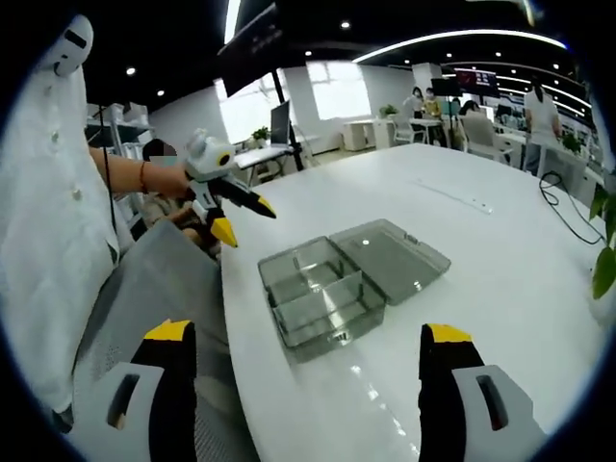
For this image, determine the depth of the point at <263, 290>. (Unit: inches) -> 12.4 inches.
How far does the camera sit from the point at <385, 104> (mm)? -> 4736 millimetres.
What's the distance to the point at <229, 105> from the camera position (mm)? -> 3860 millimetres.
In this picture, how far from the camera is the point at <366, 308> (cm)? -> 24.4 centimetres.
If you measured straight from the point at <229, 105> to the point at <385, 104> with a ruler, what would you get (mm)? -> 4268 millimetres.
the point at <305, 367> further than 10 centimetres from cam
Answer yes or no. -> Yes.
